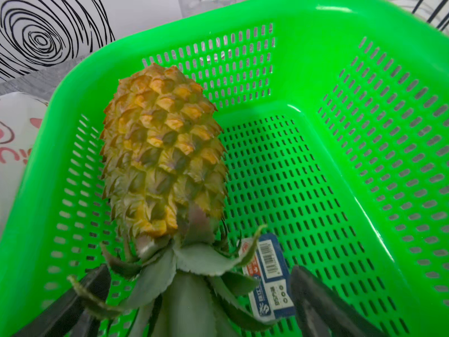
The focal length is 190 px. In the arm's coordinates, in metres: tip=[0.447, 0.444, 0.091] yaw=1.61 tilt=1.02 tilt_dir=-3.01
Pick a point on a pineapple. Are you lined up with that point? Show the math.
Pineapple: at (166, 152)
Going straight down, the gripper lands at: (201, 275)
Gap right in the image ≈ -0.018 m
Gap up in the image ≈ 0.058 m
Image right, in the arm's axes = (cos(yaw), sin(yaw)) = (cos(1.61), sin(1.61)) = (-0.039, 0.999)
Image up, in the arm's axes = (-sin(yaw), cos(yaw)) = (-0.999, -0.039)
Move = gap right · image right + gap up · image up = -0.018 · (-0.039, 0.999) + 0.058 · (-0.999, -0.039) = (-0.057, -0.020) m
Goal = tip + move = (0.447, 0.444) + (-0.057, -0.020) = (0.390, 0.424) m
Distance to move = √((-0.057)² + (-0.020)²) = 0.060 m
Lined up (within 0.02 m)? 0.060 ≥ 0.02, so no
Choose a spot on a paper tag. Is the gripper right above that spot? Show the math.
Paper tag: at (267, 277)
Going straight down, the gripper lands at: (201, 275)
Gap right in the image ≈ 0.043 m
Gap up in the image ≈ 0.002 m
Image right, in the arm's axes = (cos(yaw), sin(yaw)) = (cos(1.61), sin(1.61)) = (-0.039, 0.999)
Image up, in the arm's axes = (-sin(yaw), cos(yaw)) = (-0.999, -0.039)
Move = gap right · image right + gap up · image up = 0.043 · (-0.039, 0.999) + 0.002 · (-0.999, -0.039) = (-0.004, 0.043) m
Goal = tip + move = (0.447, 0.444) + (-0.004, 0.043) = (0.443, 0.487) m
Distance to move = √((-0.004)² + 0.043²) = 0.043 m
Lined up (within 0.02 m)? 0.043 ≥ 0.02, so no
